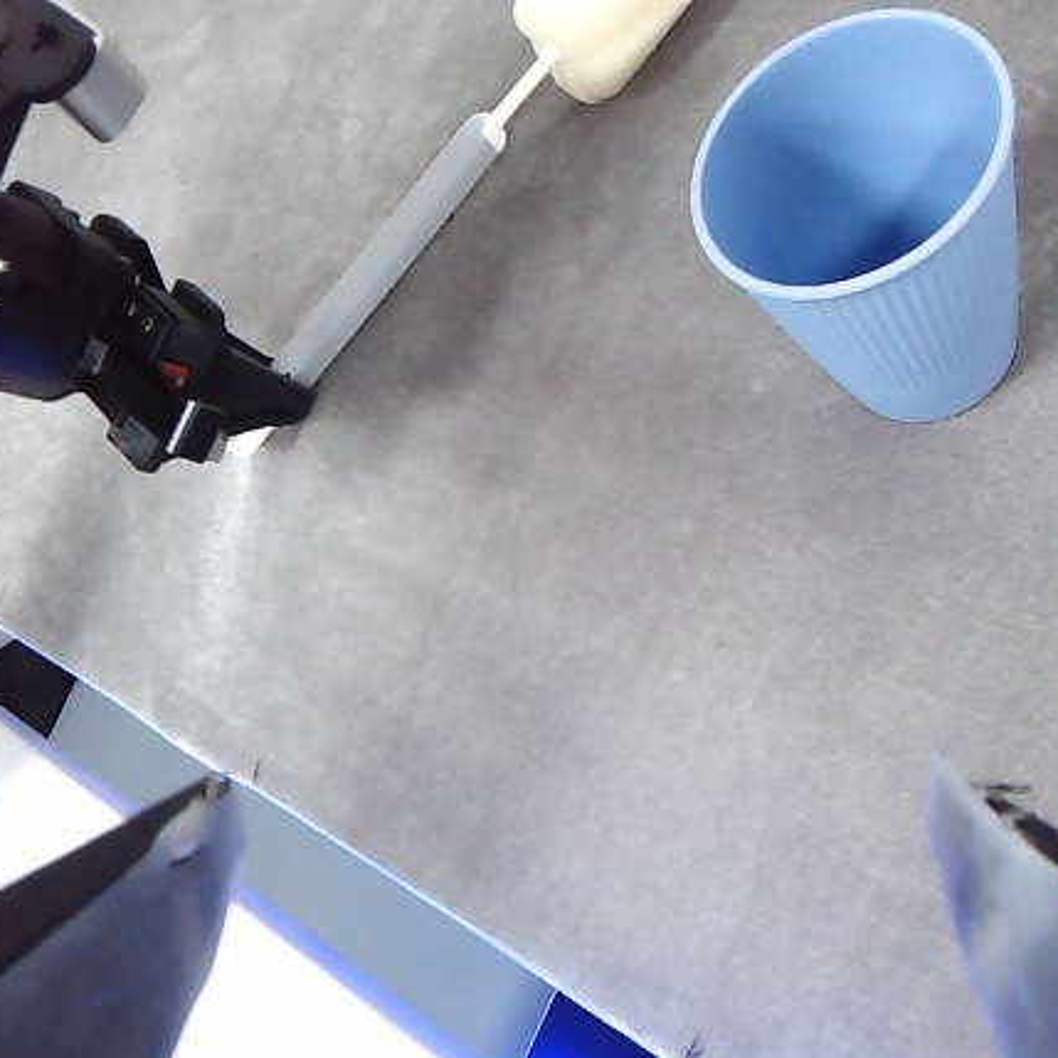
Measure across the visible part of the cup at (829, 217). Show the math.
Physical size ≈ 8.0 cm
Endpoints: (694, 221), (1017, 212)
Size in pixels = √((1017 − 694)² + (221 − 212)²) = 323 px
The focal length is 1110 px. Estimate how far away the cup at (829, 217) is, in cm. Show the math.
Distance = focal length × physical size / size in pixels = 1110 × 8.0 / 323 = 27.5 cm
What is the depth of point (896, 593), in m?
0.354
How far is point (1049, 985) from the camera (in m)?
0.107
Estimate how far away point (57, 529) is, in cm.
57.4
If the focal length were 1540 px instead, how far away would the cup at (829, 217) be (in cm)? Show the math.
Distance = focal length × physical size / size in pixels = 1540 × 8.0 / 323 = 38.1 cm
